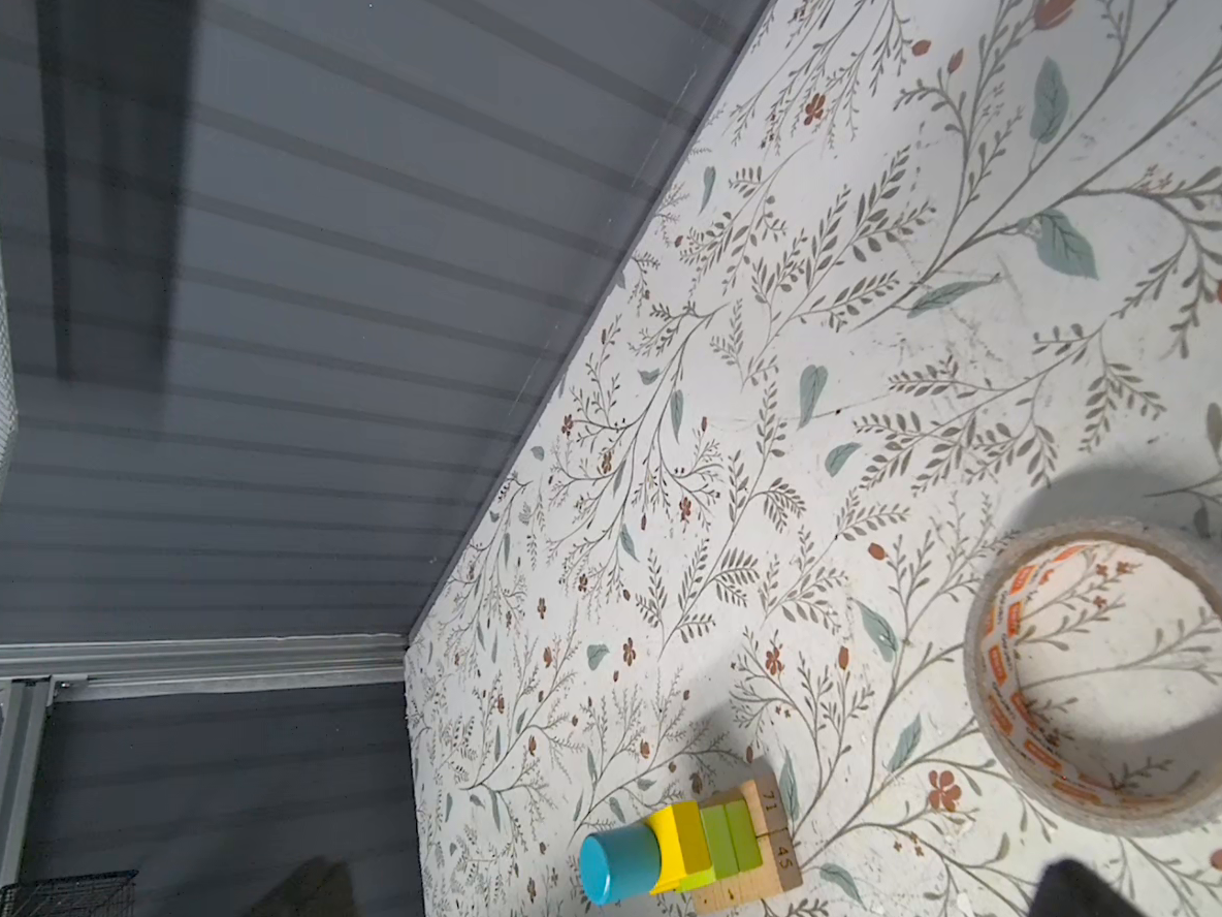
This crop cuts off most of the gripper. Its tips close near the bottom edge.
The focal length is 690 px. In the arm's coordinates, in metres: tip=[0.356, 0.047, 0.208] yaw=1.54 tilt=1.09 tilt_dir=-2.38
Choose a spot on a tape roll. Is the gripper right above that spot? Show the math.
Tape roll: at (1132, 672)
Spot straight below the gripper: (1210, 761)
Offset right in the image ≈ -0.018 m
Offset up in the image ≈ 0.023 m
Image right, in the arm's axes = (cos(yaw), sin(yaw)) = (cos(1.54), sin(1.54)) = (0.031, 1.000)
Image up, in the arm's axes = (-sin(yaw), cos(yaw)) = (-1.000, 0.031)
Move = offset right × image right + offset up × image up = -0.018 × (0.031, 1.000) + 0.023 × (-1.000, 0.031) = (-0.024, -0.017) m
Target = tip + move = (0.356, 0.047) + (-0.024, -0.017) = (0.332, 0.030) m
Length of the move = √((-0.024)² + (-0.017)²) = 0.029 m
Lined up (within 0.02 m)? 0.029 ≥ 0.02, so no
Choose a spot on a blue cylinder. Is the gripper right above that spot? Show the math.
Blue cylinder: at (622, 853)
Spot straight below the gripper: (1210, 761)
Offset right in the image ≈ -0.214 m
Offset up in the image ≈ -0.055 m
Image right, in the arm's axes = (cos(yaw), sin(yaw)) = (cos(1.54), sin(1.54)) = (0.031, 1.000)
Image up, in the arm's axes = (-sin(yaw), cos(yaw)) = (-1.000, 0.031)
Move = offset right × image right + offset up × image up = -0.214 × (0.031, 1.000) + (-0.055) × (-1.000, 0.031) = (0.048, -0.216) m
Target = tip + move = (0.356, 0.047) + (0.048, -0.216) = (0.404, -0.169) m
Length of the move = √(0.048² + (-0.216)²) = 0.221 m
Lined up (within 0.02 m)? 0.221 ≥ 0.02, so no
